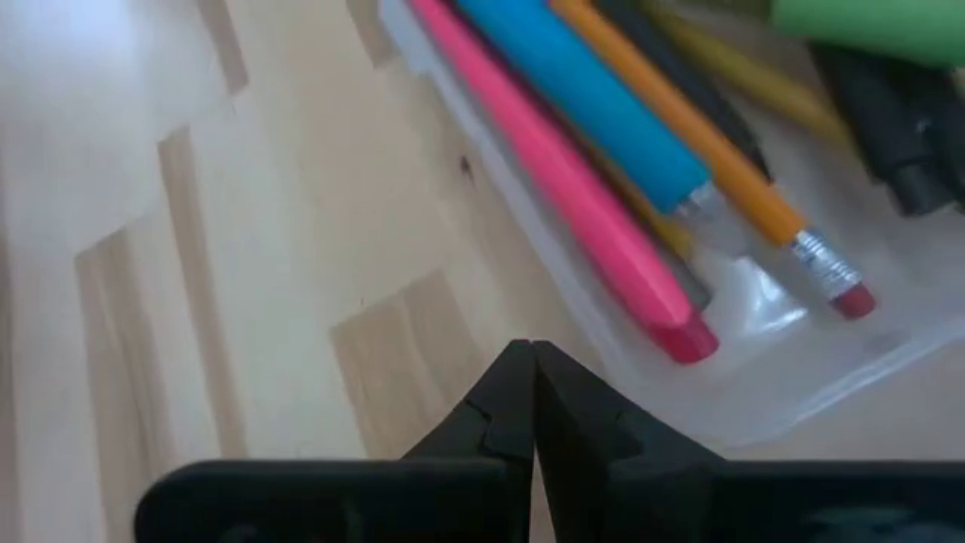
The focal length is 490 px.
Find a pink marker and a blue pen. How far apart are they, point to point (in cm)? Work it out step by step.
Pink marker: pixel (608, 234), depth ≈ 11.1 cm
Blue pen: pixel (545, 50), depth ≈ 11.8 cm
Offset across the image ≈ 4.7 cm
Depth offset = 11.8 − 11.1 = 0.7 cm
Total distance = √(offset across the image² + depth offset²) = √(4.7² + 0.7²) = 4.8 cm
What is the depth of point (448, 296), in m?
0.132
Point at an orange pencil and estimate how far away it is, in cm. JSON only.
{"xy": [769, 211], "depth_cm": 10.5}
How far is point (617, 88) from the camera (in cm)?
11.4
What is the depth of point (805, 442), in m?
0.101
